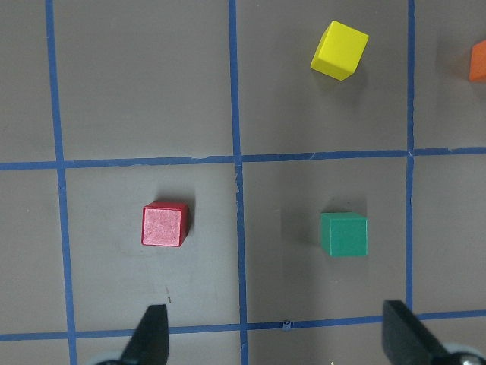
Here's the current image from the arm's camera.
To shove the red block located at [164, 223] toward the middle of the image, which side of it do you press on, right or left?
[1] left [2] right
[1] left
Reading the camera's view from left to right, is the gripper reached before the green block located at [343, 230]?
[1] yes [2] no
[1] yes
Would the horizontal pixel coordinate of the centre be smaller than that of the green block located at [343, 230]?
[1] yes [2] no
[1] yes
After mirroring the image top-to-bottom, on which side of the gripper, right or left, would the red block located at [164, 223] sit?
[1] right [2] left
[2] left
